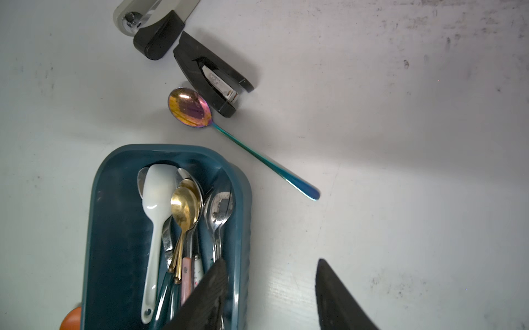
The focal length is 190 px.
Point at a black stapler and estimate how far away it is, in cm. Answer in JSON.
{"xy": [212, 74], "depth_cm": 20.9}
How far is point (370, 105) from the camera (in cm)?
19.3
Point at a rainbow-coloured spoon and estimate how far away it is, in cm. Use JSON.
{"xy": [189, 107], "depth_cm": 21.9}
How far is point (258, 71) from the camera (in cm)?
22.1
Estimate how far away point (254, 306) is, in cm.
21.0
